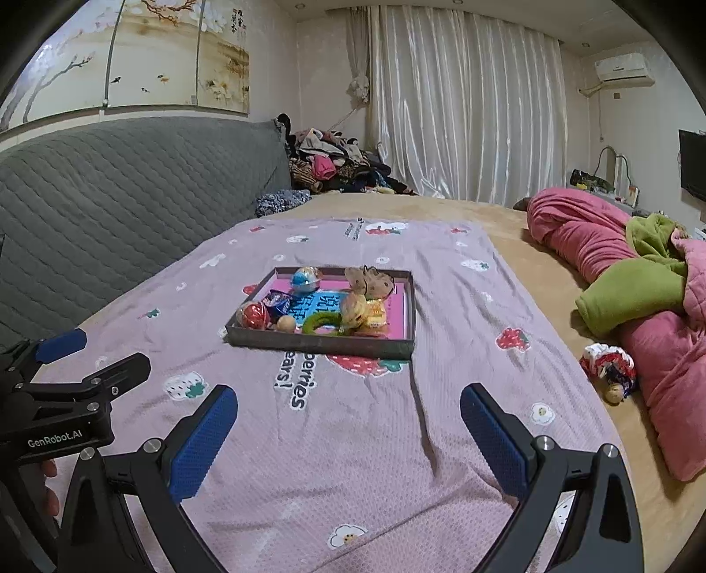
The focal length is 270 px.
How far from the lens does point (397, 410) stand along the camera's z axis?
0.291 meters

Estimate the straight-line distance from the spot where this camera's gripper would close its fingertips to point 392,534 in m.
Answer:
0.166

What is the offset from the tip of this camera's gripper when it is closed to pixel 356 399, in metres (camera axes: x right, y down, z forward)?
(0.006, 0.073, 0.181)

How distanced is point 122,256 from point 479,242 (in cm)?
111.6

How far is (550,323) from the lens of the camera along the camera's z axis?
421 mm

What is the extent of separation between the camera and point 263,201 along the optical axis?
1.340 metres

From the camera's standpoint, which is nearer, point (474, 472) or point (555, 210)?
point (474, 472)

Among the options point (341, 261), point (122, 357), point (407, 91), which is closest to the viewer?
point (122, 357)

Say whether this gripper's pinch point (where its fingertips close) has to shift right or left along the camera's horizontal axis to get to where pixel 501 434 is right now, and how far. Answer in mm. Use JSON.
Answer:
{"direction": "right", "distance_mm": 49}

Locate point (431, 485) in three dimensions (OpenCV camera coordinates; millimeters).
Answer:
(77, 169, 209)

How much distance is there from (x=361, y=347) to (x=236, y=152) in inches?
51.00

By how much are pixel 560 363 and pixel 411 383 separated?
0.251m

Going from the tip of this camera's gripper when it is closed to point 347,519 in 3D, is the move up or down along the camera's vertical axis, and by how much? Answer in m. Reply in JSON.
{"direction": "down", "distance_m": 0.148}

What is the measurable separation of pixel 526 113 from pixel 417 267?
9.160ft

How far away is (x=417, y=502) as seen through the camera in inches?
7.68

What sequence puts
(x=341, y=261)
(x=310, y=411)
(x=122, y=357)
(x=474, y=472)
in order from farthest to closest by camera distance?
(x=341, y=261) → (x=122, y=357) → (x=310, y=411) → (x=474, y=472)

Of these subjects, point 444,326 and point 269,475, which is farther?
point 444,326

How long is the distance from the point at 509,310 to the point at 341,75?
2.915 meters

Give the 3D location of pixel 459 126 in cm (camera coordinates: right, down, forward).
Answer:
(104.7, -175.2, 202.7)

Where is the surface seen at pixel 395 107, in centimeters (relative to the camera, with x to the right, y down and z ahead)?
(42.4, -191.0, 203.6)

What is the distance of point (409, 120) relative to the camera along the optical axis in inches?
81.65

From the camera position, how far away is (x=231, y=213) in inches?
44.88

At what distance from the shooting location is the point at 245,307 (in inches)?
16.74

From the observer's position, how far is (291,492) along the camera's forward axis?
0.203 metres

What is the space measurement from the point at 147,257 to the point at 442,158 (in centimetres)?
250.8

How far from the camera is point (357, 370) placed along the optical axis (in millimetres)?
365

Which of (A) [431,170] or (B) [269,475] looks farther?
(A) [431,170]
